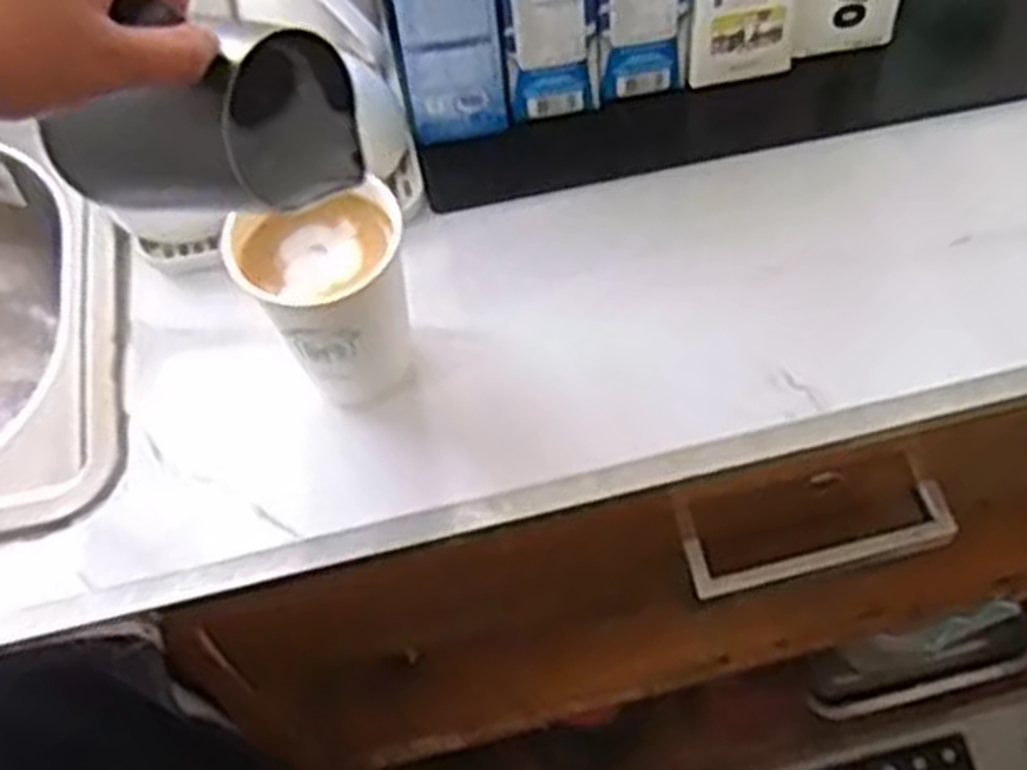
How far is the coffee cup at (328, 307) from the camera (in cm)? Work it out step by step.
Endpoints: (364, 180), (364, 406)
True size ≈ 12.6 cm
Size in pixels = 406 - 180 = 226 px
Focal length ≈ 1240 px
Distance = focal length × true size / size in pixels = 1240 × 12.6 / 226 = 69.1 cm
